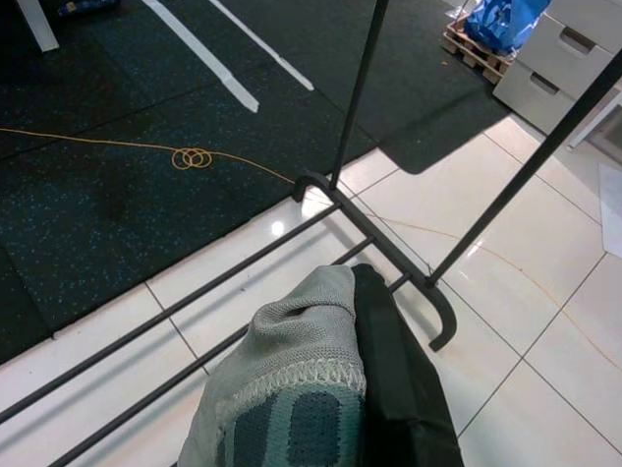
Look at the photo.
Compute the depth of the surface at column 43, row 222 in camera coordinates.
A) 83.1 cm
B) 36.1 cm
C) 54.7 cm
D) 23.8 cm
A
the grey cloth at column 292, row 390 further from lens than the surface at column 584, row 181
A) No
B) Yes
A
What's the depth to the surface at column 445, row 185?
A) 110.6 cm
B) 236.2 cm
A
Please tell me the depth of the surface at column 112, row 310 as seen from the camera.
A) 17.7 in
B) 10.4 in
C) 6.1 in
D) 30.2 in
D
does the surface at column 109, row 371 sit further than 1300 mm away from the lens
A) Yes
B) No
B
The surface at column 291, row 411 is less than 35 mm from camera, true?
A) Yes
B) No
B
